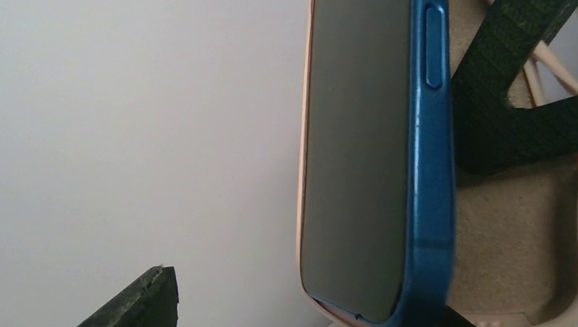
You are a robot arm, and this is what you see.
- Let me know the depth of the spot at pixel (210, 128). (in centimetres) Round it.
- roughly 36 centimetres
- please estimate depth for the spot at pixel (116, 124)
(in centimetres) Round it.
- roughly 33 centimetres
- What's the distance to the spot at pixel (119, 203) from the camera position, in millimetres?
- roughly 341 millimetres
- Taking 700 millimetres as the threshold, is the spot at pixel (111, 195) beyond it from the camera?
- no
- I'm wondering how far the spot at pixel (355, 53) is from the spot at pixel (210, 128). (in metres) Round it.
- roughly 0.29 metres
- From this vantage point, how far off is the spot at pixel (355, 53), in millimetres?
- roughly 84 millimetres
